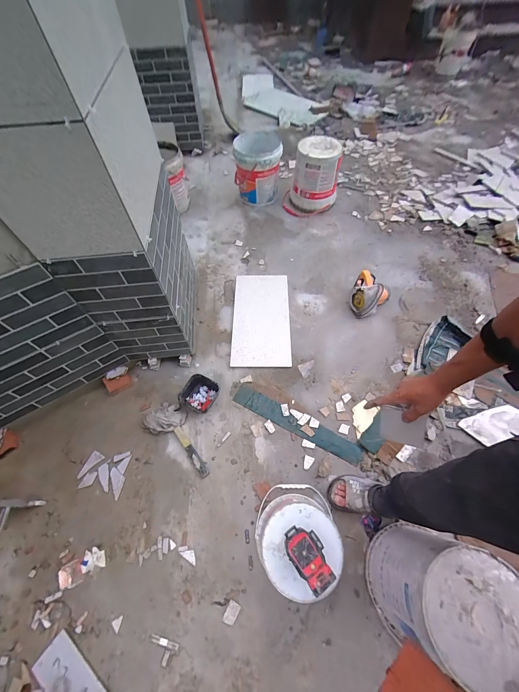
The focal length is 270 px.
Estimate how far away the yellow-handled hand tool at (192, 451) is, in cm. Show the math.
Edge pixels: (176, 427), (207, 476)
True span across the view ≈ 24.2 cm
Span in pixels = √((207 − 176)² + (476 − 427)²) = 58 px
Depth = focal length × true span / span in pixels = 270 × 24.2 / 58 = 112.7 cm
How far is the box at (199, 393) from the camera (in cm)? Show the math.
Edge pixels: (208, 377), (188, 409)
True span across the view ≈ 16.9 cm
Span in pixels = √((208 − 188)² + (409 − 377)²) = 38 px
Depth = focal length × true span / span in pixels = 270 × 16.9 / 38 = 120.1 cm
